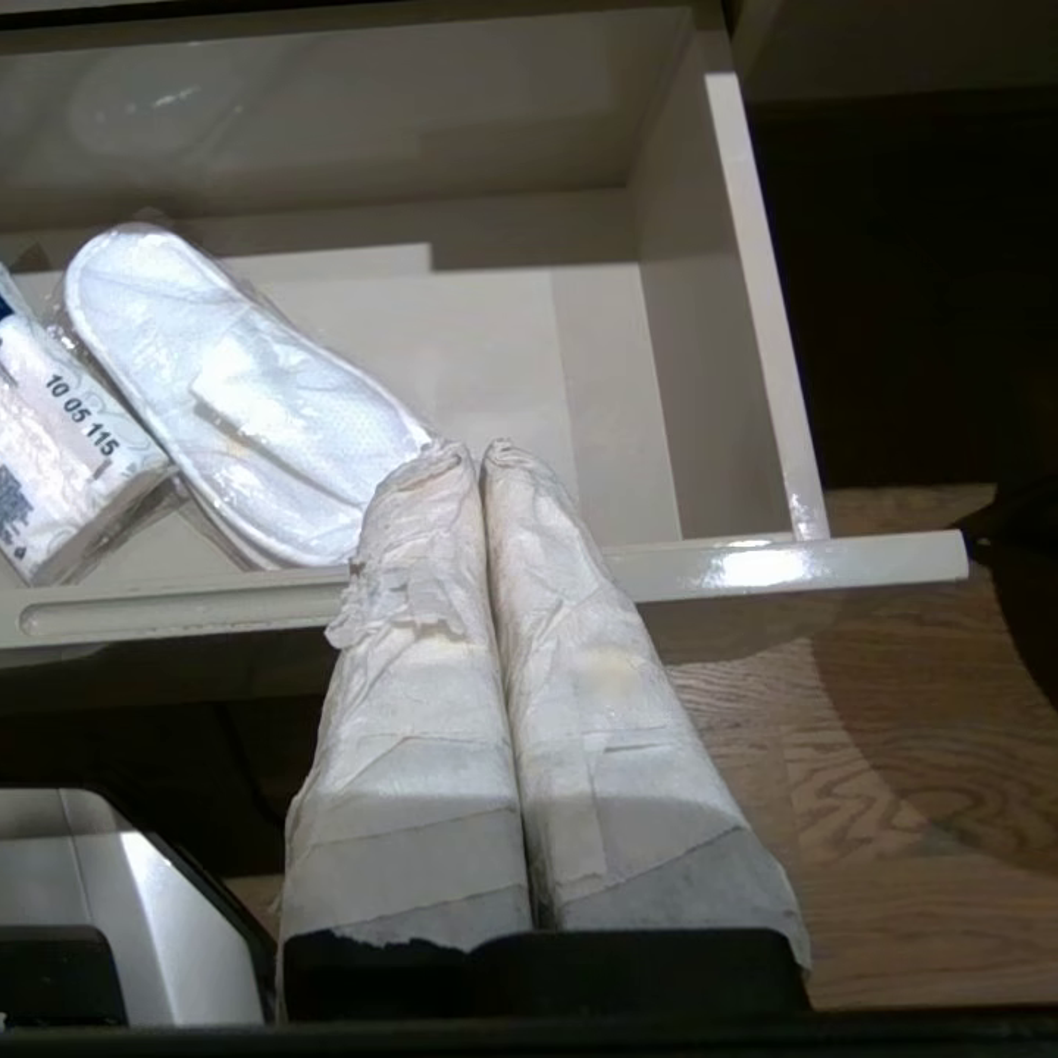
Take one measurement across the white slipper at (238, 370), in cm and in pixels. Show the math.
True size ≈ 9.7 cm
Opposite edges: (174, 459), (279, 316)
Size in pixels = √((279 − 174)² + (459 − 316)²) = 177 px
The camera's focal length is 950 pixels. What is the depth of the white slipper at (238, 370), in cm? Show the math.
Distance from the camera = focal length × true size / size in pixels = 950 × 9.7 / 177 = 52.1 cm
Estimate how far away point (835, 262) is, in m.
1.01
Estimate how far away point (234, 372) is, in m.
0.51
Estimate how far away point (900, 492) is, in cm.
95.1
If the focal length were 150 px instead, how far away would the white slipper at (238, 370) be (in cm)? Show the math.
Distance from the camera = focal length × true size / size in pixels = 150 × 9.7 / 177 = 8.2 cm
